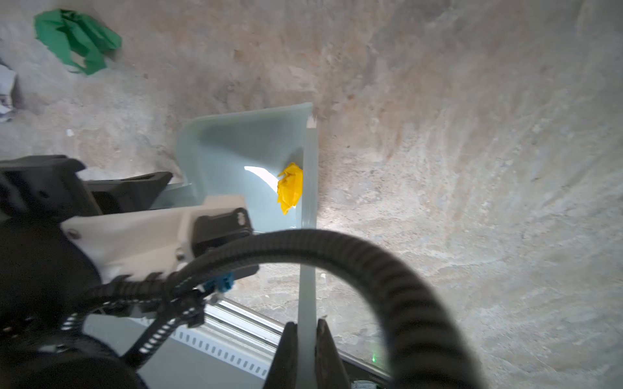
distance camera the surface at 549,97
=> Depth: 14.9 centimeters.
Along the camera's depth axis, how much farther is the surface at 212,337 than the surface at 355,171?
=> 13.8 centimeters, approximately.
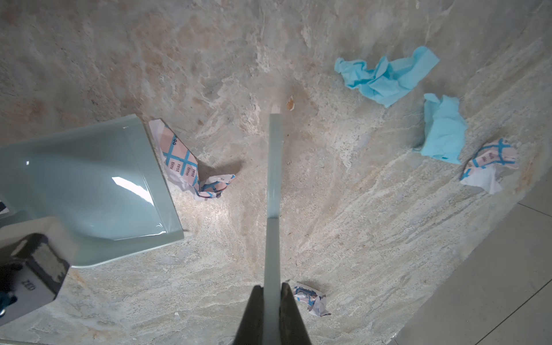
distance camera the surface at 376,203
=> Depth: 23.9 centimeters.
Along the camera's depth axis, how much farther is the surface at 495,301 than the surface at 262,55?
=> 13.6 centimeters, approximately.
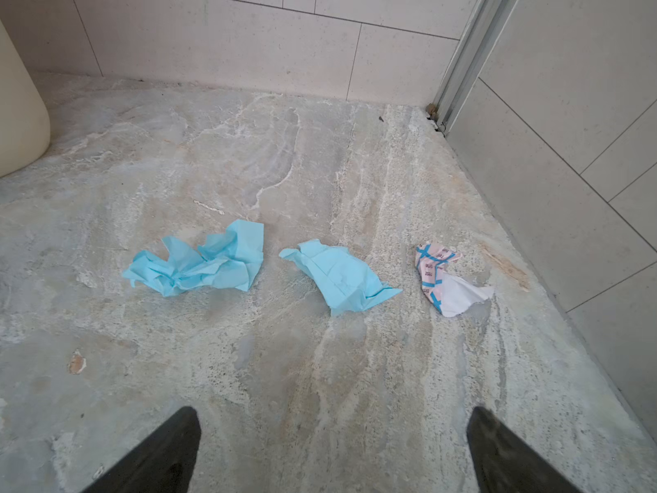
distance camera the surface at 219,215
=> Depth: 22.4 centimeters.
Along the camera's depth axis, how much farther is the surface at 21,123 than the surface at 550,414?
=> 4.0 centimeters, approximately.
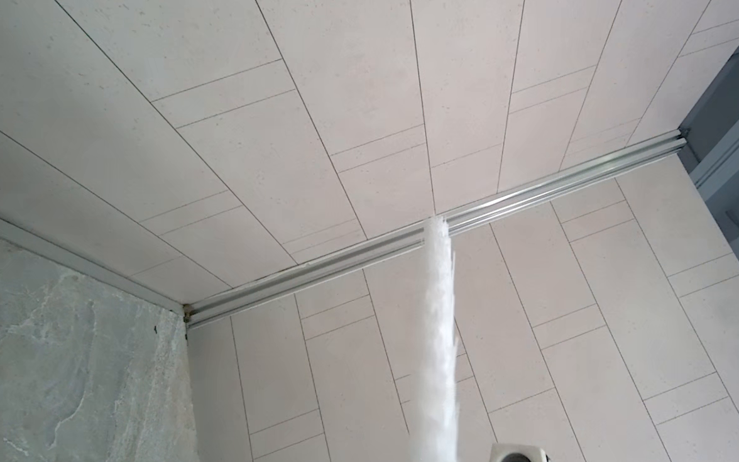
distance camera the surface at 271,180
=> Depth: 58.6 centimeters.
